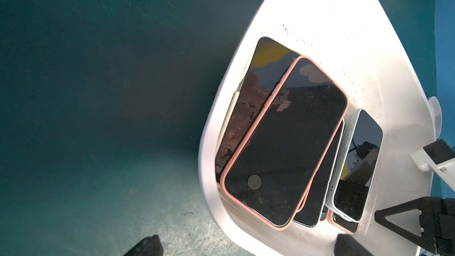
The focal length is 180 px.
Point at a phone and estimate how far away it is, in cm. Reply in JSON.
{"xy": [272, 165], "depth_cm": 17.0}
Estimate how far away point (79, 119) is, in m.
0.139
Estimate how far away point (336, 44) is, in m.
0.235
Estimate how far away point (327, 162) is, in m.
0.228
